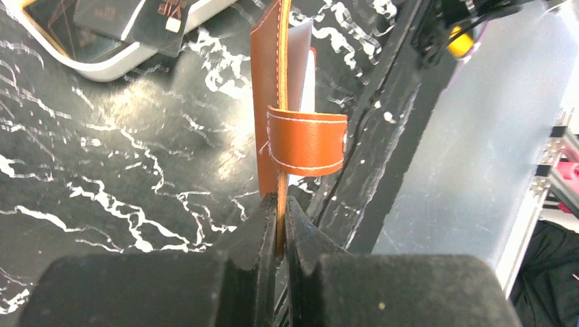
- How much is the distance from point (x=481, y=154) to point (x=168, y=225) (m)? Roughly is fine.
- Somewhere around 0.62 meters.
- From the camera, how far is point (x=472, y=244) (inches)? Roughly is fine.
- Depth: 25 inches.
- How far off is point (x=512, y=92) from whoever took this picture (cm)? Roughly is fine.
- Somewhere near 64 centimeters.
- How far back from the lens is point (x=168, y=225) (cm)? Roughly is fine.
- About 36 centimeters.
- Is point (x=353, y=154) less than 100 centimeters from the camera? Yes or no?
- yes
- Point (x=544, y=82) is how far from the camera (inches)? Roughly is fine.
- About 27 inches from the camera.
